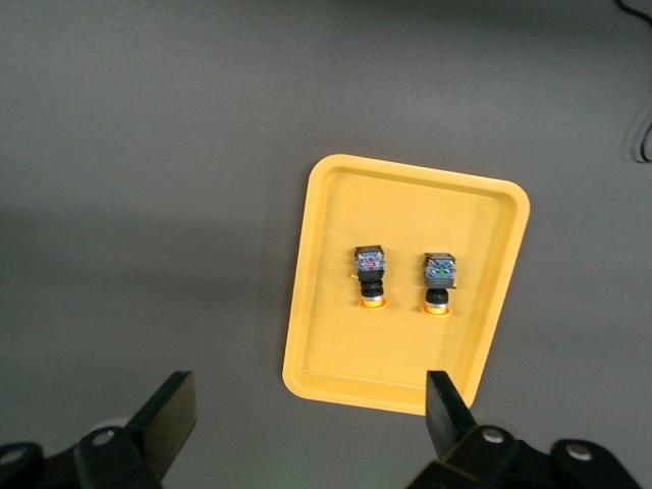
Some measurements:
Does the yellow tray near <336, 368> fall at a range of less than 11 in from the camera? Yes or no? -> No
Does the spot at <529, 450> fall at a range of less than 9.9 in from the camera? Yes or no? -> Yes
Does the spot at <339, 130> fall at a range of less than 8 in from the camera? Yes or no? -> No
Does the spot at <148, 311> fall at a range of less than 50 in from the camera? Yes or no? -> Yes
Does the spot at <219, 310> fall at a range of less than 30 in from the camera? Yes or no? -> Yes
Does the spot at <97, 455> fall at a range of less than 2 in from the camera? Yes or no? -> No
